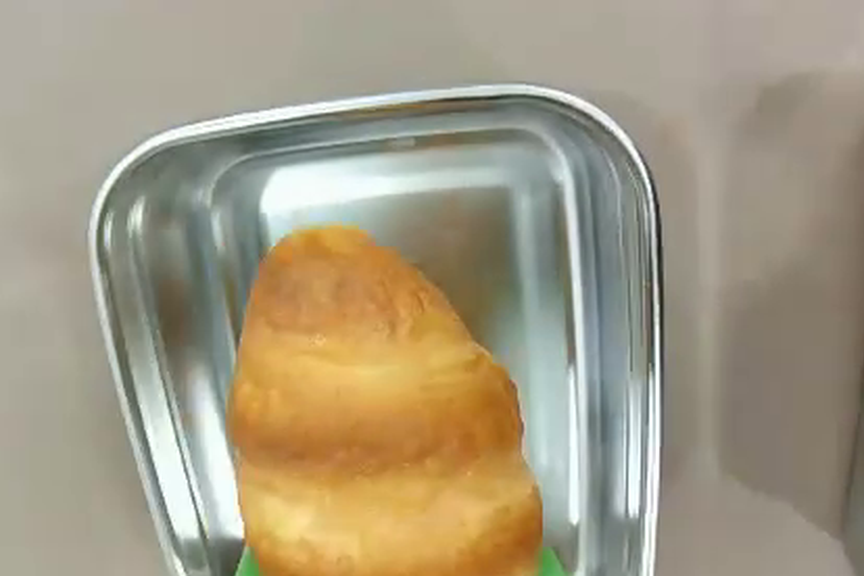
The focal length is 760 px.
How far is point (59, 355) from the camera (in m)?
0.243
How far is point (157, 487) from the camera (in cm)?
18.8
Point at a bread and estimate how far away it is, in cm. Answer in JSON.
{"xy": [389, 501], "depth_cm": 10.2}
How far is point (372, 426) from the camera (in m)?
0.103
